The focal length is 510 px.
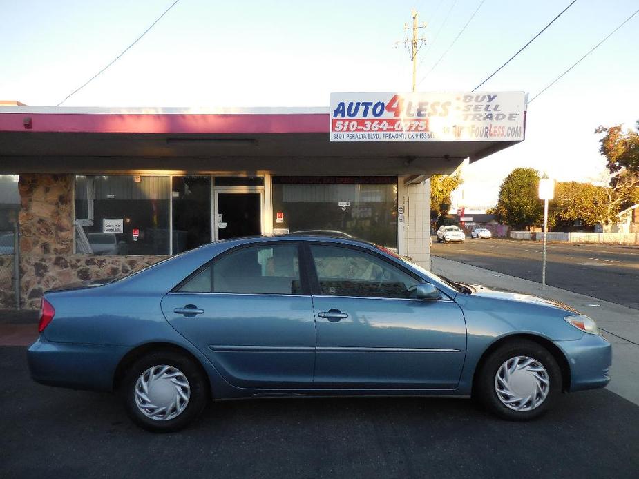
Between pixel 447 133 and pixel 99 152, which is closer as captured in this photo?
pixel 447 133

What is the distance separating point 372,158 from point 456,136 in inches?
101

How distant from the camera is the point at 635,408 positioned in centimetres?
468

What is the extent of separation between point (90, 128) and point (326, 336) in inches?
199

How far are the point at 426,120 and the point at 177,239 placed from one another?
5.44 m

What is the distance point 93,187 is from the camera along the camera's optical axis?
32.2 ft

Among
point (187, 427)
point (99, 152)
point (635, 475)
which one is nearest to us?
point (635, 475)

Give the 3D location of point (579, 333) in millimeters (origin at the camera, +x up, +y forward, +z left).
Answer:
(-776, 4164, -2142)

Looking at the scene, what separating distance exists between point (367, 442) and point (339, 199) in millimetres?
6615

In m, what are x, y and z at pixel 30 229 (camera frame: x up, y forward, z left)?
(0.19, 9.69, 5.53)

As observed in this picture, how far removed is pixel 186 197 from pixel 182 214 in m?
0.35

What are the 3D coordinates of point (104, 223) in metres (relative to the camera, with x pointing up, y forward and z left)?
(0.32, 9.87, 4.19)

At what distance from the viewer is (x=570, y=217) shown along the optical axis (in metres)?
49.9

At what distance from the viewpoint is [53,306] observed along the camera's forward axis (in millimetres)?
4004

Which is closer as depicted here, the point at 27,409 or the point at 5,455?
the point at 5,455

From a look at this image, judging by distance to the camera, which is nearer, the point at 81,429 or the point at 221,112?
the point at 81,429

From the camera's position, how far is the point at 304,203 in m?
10.1

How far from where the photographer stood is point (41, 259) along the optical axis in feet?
31.5

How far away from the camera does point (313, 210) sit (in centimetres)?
1005

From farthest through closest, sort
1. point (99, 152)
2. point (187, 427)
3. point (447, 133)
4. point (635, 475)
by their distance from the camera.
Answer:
1. point (99, 152)
2. point (447, 133)
3. point (187, 427)
4. point (635, 475)

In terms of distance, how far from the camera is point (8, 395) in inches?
195

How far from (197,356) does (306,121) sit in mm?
4117

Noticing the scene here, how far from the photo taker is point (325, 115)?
705 cm
